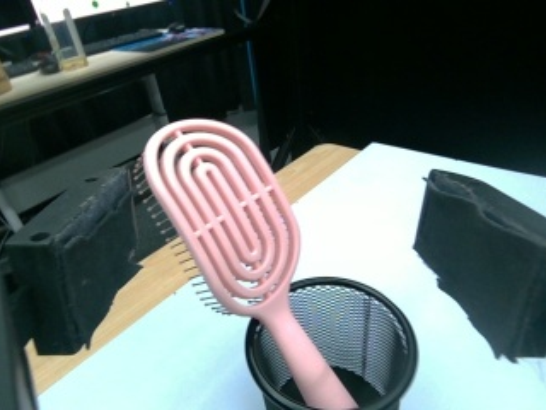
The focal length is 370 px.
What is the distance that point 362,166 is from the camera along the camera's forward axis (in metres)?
0.551

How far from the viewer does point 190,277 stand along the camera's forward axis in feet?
1.350

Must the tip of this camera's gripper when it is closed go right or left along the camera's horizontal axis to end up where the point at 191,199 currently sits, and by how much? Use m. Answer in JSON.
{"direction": "left", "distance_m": 0.047}

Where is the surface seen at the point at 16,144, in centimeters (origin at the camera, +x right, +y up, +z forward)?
(-103.4, 24.4, 142.2)

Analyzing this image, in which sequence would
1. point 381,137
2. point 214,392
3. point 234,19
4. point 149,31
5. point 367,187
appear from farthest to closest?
point 234,19 → point 149,31 → point 381,137 → point 367,187 → point 214,392

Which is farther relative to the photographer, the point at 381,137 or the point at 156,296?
the point at 381,137

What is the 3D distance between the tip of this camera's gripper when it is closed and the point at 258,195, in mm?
107

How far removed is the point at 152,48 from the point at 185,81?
1067mm

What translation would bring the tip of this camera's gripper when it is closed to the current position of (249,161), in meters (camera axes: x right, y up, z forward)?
(-0.017, 0.028, 0.110)

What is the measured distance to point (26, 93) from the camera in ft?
2.981

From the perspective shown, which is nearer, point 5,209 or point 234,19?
point 5,209

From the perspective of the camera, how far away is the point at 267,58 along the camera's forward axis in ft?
4.598

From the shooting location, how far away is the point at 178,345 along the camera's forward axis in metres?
0.327

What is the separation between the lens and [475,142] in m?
1.102

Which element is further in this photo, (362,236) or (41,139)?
(41,139)

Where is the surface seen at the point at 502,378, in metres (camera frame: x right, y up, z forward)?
(0.166, -0.126, 0.277)

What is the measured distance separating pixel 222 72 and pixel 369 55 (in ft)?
4.560

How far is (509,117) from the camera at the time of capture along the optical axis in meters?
1.019

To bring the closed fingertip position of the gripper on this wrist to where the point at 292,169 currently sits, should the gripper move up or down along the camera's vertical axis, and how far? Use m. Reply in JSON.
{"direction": "up", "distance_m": 0.059}

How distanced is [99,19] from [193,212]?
1.625 meters

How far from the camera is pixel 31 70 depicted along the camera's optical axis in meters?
1.161

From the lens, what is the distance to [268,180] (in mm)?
223

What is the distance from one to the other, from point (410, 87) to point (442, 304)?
0.980 metres

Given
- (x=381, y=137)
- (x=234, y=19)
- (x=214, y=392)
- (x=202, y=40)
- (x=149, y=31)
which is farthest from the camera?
(x=234, y=19)

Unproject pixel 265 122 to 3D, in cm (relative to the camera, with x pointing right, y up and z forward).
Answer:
(-3.4, 33.7, 151.5)

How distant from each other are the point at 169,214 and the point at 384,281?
0.822 ft

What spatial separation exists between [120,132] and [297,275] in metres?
1.537
